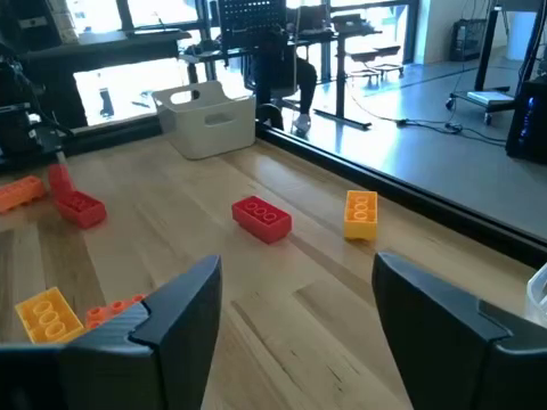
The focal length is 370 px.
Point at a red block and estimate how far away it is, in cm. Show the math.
Location: (266, 221)
Edges: (251, 233), (270, 204)
Apparent size = √((270 - 251)² + (233 - 204)²) = 35 px
Real size ≈ 3.7 cm
Distance from the camera = focal length · real size / apparent size = 370 · 3.7 / 35 = 39.1 cm
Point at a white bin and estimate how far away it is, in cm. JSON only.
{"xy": [207, 124], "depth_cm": 57.5}
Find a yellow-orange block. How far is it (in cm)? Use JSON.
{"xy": [52, 326], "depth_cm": 26.9}
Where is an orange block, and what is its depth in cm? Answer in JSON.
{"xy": [23, 191], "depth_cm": 49.0}
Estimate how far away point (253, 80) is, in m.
3.03
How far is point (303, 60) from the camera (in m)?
3.11
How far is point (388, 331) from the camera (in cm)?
9.5
